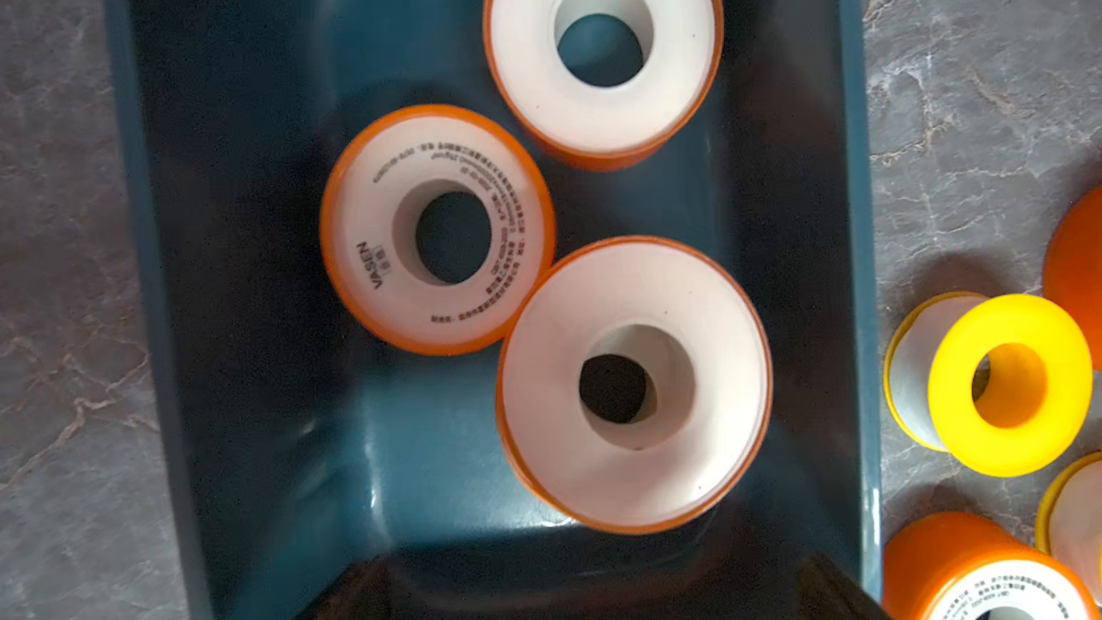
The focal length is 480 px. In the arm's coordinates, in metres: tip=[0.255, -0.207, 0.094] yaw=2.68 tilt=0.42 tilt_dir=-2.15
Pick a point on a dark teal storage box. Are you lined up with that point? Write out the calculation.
Dark teal storage box: at (137, 179)
Where the gripper would land: (584, 513)
Gap right in the image ≈ -0.097 m
Gap up in the image ≈ 0.077 m
Image right, in the arm's axes = (cos(yaw), sin(yaw)) = (cos(2.68), sin(2.68)) = (-0.895, 0.445)
Image up, in the arm's axes = (-sin(yaw), cos(yaw)) = (-0.445, -0.895)
Move = gap right × image right + gap up × image up = -0.097 × (-0.895, 0.445) + 0.077 × (-0.445, -0.895) = (0.053, -0.112) m
Goal = tip + move = (0.255, -0.207) + (0.053, -0.112) = (0.308, -0.319) m
Distance to move = √(0.053² + (-0.112)²) = 0.124 m
Lined up (within 0.02 m)? 0.124 ≥ 0.02, so no
